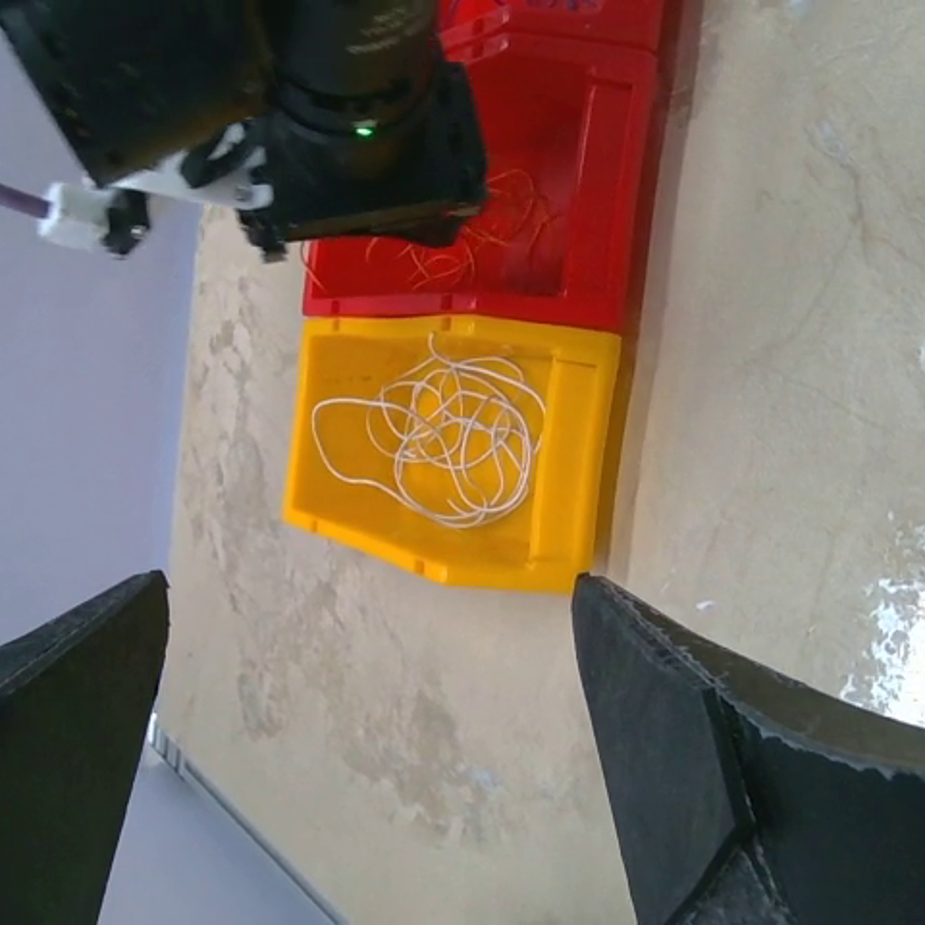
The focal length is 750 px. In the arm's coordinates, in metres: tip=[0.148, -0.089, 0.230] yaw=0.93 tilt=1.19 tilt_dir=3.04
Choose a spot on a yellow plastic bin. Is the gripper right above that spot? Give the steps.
Yellow plastic bin: at (540, 548)
Going straight down, the gripper lands at: (830, 563)
Gap right in the image: about -0.106 m
Gap up in the image: about 0.005 m
Image right, in the arm's axes = (cos(yaw), sin(yaw)) = (cos(0.93), sin(0.93)) = (0.598, 0.802)
Image up, in the arm's axes = (-sin(yaw), cos(yaw)) = (-0.802, 0.598)
Move = gap right * image right + gap up * image up = -0.106 * (0.598, 0.802) + 0.005 * (-0.802, 0.598) = (-0.067, -0.082) m
Target = tip + move = (0.148, -0.089) + (-0.067, -0.082) = (0.081, -0.171) m
Distance to move = sqrt((-0.067)^2 + (-0.082)^2) = 0.106 m
Lined up (within 0.02 m)? 0.106 >= 0.02, so no
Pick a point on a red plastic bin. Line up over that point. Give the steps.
Red plastic bin: at (565, 106)
Going straight down, the gripper lands at: (830, 563)
Gap right in the image: about -0.098 m
Gap up in the image: about 0.215 m
Image right, in the arm's axes = (cos(yaw), sin(yaw)) = (cos(0.93), sin(0.93)) = (0.598, 0.802)
Image up, in the arm's axes = (-sin(yaw), cos(yaw)) = (-0.802, 0.598)
Move = gap right * image right + gap up * image up = -0.098 * (0.598, 0.802) + 0.215 * (-0.802, 0.598) = (-0.231, 0.050) m
Target = tip + move = (0.148, -0.089) + (-0.231, 0.050) = (-0.083, -0.039) m
Distance to move = sqrt((-0.231)^2 + 0.050^2) = 0.236 m
Lined up already (within 0.02 m)? 0.236 >= 0.02, so no
